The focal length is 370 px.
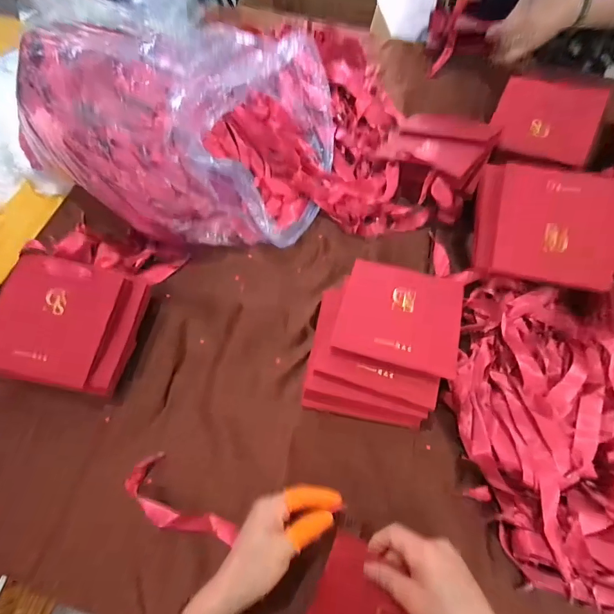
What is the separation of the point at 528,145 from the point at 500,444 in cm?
43.9

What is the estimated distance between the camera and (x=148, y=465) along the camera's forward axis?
0.414 metres

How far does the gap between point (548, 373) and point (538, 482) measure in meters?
0.117

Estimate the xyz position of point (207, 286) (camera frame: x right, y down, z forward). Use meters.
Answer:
(-0.135, -0.026, 0.505)

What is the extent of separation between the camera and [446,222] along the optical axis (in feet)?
1.735

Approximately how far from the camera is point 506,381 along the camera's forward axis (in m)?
0.403

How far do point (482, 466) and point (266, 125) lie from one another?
0.509 m

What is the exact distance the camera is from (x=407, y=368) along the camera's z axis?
1.315ft

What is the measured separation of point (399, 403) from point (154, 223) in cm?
38.0

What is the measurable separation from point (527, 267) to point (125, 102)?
0.517 metres

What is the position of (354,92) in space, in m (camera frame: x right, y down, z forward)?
(0.078, -0.346, 0.608)

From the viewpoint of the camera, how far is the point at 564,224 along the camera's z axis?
0.448 m

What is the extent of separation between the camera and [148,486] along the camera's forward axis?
15.94 inches

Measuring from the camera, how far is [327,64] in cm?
63.5

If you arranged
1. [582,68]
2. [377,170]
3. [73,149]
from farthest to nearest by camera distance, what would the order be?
[582,68] > [377,170] > [73,149]

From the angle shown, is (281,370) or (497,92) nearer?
(281,370)

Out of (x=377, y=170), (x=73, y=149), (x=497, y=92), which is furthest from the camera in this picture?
(x=497, y=92)

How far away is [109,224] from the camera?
55.9 cm

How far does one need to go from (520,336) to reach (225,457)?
37.7cm

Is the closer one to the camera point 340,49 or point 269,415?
point 269,415

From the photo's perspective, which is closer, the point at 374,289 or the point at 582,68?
the point at 374,289

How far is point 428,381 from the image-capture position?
15.59 inches

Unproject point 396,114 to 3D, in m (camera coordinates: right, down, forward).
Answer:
(0.150, -0.320, 0.626)
